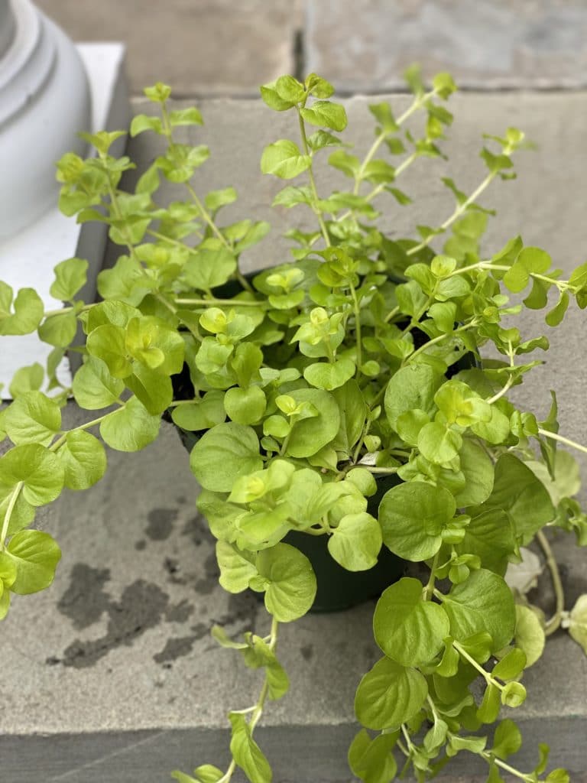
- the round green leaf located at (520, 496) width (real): 2.7 cm.
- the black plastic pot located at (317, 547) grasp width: 11.5 cm.
